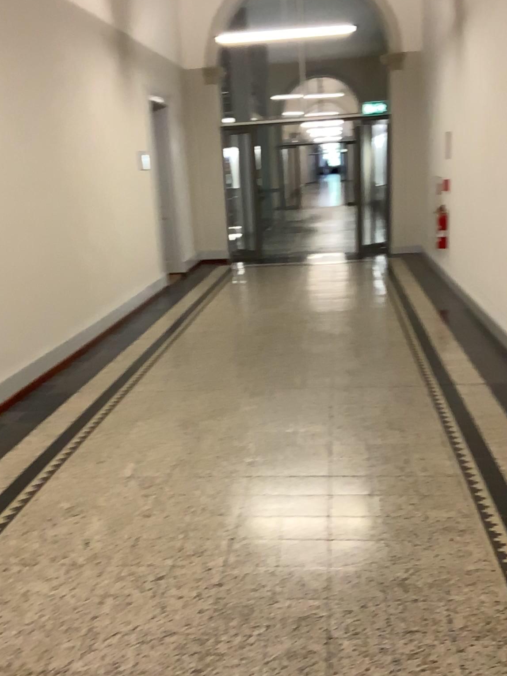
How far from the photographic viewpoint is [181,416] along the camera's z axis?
14.6ft

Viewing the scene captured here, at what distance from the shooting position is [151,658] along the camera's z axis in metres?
2.25

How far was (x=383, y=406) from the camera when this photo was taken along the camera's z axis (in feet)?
14.4

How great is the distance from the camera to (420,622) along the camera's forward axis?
2.34 m

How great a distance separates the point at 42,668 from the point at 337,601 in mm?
991

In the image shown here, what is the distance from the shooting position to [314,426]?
13.6 ft

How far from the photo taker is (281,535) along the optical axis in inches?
116

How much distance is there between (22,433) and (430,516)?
2485 millimetres

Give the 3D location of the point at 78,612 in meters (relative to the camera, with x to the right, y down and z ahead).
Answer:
(-0.61, 0.96, 2.51)

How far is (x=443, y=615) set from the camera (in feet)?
7.76

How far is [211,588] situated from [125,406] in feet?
7.34

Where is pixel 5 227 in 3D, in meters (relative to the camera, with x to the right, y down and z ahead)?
(-1.70, -0.76, 4.90)

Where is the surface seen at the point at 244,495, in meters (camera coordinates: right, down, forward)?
(-0.04, 0.74, 3.32)

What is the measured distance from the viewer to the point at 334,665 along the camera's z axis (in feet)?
7.13

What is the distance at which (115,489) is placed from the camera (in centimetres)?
347
